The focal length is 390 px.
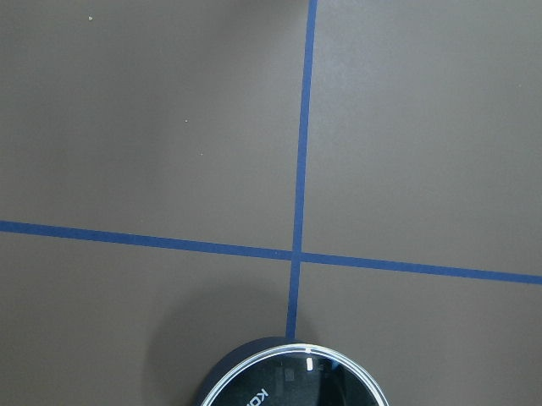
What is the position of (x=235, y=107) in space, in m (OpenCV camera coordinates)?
(-0.039, -0.107, 0.432)

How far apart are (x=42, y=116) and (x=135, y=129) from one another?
9.0cm

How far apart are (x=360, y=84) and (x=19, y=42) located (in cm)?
36.9

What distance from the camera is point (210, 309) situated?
1.293 feet

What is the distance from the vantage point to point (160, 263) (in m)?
0.392

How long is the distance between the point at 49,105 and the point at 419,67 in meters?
0.424

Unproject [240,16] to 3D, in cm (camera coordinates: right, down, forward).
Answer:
(-3.4, -21.6, 45.0)

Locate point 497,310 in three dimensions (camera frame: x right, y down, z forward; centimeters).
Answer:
(26.5, 12.4, 45.8)

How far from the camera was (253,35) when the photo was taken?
450 millimetres

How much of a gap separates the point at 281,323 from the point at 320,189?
0.491 feet

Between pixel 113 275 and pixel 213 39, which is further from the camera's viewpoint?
pixel 213 39

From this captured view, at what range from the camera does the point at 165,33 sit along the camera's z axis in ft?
1.407

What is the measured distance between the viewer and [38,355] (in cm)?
35.7

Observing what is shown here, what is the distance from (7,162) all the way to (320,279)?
33.3 cm

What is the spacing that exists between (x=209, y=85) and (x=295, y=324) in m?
0.273

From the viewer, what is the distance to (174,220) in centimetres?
40.0

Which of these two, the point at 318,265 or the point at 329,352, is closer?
the point at 329,352

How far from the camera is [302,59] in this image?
45.7 centimetres

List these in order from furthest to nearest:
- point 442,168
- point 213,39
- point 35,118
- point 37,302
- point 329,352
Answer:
1. point 442,168
2. point 213,39
3. point 35,118
4. point 37,302
5. point 329,352

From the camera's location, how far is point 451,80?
19.51 inches

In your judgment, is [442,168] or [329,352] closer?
[329,352]

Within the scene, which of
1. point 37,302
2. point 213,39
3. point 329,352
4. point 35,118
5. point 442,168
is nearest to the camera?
point 329,352

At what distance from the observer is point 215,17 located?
0.444 m
